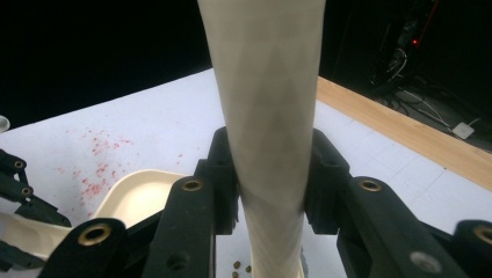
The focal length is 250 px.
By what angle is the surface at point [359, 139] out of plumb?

90°

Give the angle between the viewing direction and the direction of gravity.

50°

